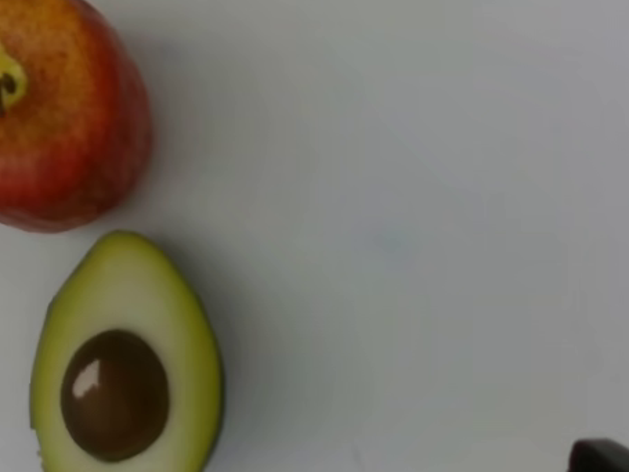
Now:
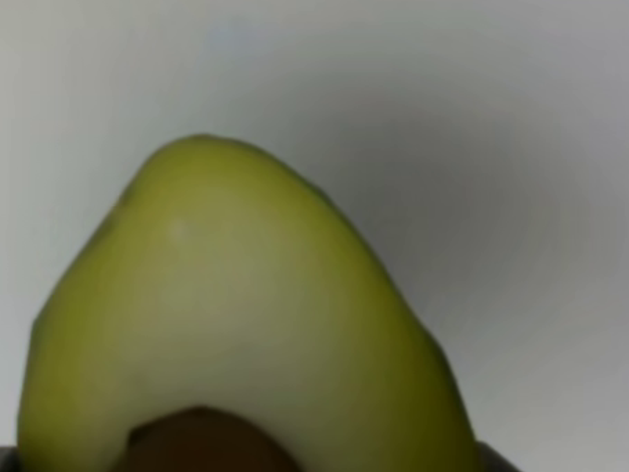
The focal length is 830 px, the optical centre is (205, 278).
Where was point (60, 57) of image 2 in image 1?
[35, 287]
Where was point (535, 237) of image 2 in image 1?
[272, 368]
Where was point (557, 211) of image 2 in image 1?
[281, 354]
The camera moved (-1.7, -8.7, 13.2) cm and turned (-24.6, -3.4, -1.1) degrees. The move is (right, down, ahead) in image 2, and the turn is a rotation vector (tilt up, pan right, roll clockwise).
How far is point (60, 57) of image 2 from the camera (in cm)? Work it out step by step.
Same point in image 1: (35, 287)
Lens distortion: small
Without the rotation = (35, 287) rotated by (24.6, 3.4, 1.1) degrees = (76, -92)
Parallax in y = -92 - 57 = -149 px
Pixels from centre = -92 - 278 = -370 px
Depth = (focal length * move down - pixels from centre * move ahead) / parallax = (830 * (-8.7) - (-370) * 13.2) / (-149) = (-7221 - (-4884)) / (-149) = -2337 / (-149) = 15.7 cm
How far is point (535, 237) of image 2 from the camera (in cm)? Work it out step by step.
Same point in image 1: (272, 368)
Lens distortion: small
Without the rotation = (272, 368) rotated by (24.6, 3.4, 1.1) degrees = (329, 3)
Parallax in y = 3 - 237 = -234 px
Pixels from centre = 3 - 278 = -275 px
Depth = (focal length * move down - pixels from centre * move ahead) / parallax = (830 * (-8.7) - (-275) * 13.2) / (-234) = (-7221 - (-3630)) / (-234) = -3591 / (-234) = 15.3 cm
